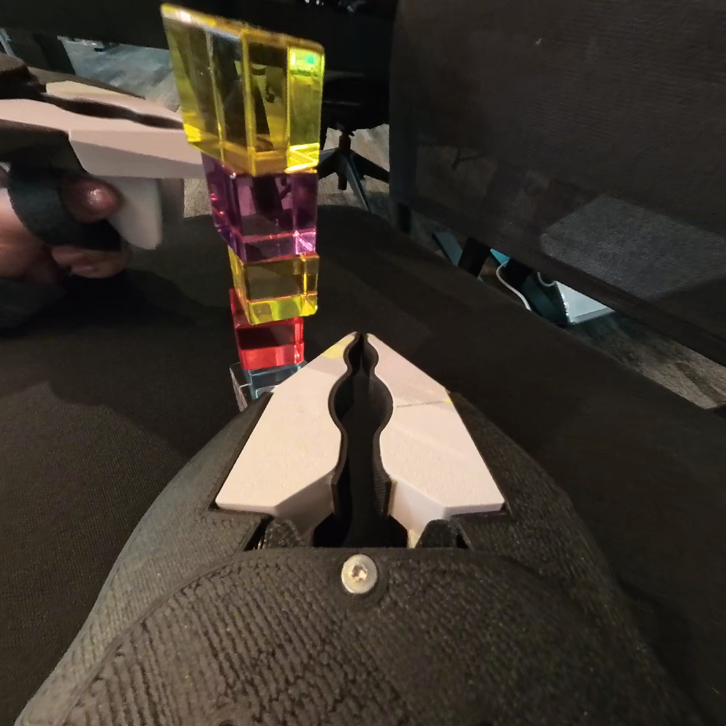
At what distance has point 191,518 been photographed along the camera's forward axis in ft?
0.203

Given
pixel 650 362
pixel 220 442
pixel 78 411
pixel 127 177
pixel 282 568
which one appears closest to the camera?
pixel 282 568

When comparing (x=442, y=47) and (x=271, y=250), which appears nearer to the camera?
(x=271, y=250)

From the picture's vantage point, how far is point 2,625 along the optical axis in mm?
119

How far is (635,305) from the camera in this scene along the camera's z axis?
11.01 inches

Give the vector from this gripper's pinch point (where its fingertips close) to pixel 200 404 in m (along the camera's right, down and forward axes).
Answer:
(-0.098, 0.039, 0.031)

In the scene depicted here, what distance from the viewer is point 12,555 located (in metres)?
0.132

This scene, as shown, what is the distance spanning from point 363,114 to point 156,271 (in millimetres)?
1131

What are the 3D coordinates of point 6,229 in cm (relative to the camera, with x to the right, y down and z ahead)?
(-18.0, -6.7, 15.4)

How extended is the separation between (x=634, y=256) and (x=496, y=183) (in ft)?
0.459

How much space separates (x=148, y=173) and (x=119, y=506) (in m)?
0.156

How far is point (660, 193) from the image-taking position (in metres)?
0.226

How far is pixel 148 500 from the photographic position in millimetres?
150

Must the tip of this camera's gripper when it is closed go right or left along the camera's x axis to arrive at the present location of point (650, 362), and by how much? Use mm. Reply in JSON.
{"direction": "right", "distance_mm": 893}

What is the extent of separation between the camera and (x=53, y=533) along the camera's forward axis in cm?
13.8

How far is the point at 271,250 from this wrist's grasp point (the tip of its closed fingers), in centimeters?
7.1

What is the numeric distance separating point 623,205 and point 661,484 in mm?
212

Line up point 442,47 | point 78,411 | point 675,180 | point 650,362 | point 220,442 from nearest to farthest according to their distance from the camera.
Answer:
point 220,442, point 78,411, point 675,180, point 442,47, point 650,362

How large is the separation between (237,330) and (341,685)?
0.337 ft

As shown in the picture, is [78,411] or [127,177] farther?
[78,411]

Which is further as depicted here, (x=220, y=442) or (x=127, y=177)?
(x=127, y=177)

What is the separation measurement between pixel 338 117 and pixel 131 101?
3.849ft

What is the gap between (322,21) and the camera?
1.138 ft

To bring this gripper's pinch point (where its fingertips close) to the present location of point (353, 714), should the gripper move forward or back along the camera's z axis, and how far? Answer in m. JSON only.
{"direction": "back", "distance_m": 0.116}

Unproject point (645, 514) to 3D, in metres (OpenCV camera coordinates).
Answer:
(0.154, 0.083, 0.166)

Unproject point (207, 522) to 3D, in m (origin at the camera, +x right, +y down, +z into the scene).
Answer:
(-0.032, 0.032, 0.062)

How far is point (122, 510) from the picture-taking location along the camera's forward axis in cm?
14.6
